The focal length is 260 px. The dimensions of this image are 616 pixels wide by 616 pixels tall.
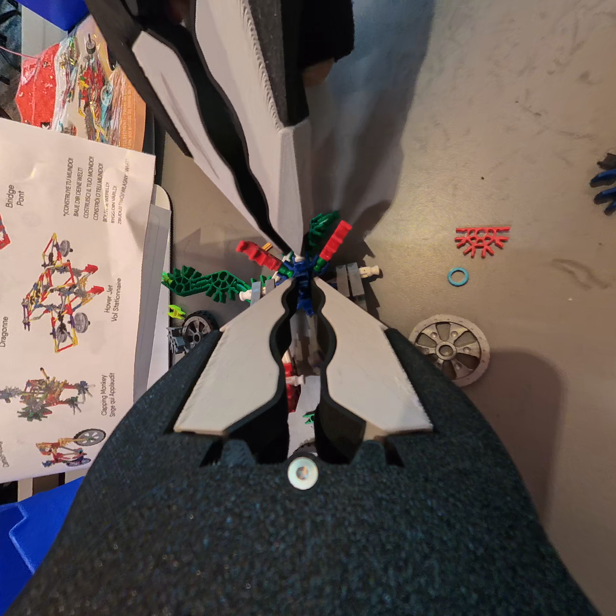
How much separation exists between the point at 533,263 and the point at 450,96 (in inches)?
3.85

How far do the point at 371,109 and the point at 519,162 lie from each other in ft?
0.28

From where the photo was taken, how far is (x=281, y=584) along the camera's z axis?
3.9 cm

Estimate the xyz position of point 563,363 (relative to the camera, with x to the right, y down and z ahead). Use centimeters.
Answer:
(11.7, 2.5, 11.8)

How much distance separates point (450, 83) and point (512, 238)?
8.9cm

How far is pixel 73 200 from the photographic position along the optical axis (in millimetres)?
120

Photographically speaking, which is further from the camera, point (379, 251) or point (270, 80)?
point (379, 251)

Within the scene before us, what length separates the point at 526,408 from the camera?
12.5 cm

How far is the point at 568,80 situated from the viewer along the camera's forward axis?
11.5 centimetres

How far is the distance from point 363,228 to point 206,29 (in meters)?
0.11

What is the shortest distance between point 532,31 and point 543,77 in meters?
0.02

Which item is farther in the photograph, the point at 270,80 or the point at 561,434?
the point at 561,434

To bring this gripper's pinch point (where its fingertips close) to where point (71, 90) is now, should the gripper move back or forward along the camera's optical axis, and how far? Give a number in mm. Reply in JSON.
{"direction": "forward", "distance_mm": 156}

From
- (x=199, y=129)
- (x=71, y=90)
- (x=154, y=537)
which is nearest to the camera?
(x=154, y=537)

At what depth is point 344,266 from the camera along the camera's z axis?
152mm

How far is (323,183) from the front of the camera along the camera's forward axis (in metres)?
0.17

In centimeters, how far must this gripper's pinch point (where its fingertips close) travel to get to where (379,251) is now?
4.7

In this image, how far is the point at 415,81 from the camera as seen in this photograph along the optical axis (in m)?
0.14

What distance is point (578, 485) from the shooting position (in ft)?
0.38

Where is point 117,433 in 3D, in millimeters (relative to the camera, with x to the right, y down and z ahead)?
(-46, 30, 63)

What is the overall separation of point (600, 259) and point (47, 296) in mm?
250

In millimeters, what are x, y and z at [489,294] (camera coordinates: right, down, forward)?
(92, -7, 131)

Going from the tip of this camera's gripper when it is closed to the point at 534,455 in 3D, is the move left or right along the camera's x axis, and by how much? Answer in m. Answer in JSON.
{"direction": "right", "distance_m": 0.108}

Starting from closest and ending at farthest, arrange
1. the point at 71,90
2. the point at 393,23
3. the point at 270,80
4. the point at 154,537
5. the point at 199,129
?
the point at 154,537 < the point at 270,80 < the point at 199,129 < the point at 393,23 < the point at 71,90

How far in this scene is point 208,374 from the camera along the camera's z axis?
0.256ft

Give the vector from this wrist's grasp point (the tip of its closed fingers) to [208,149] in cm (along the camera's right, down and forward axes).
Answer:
(-4.5, -5.6, -3.4)

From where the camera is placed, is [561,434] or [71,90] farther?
[71,90]
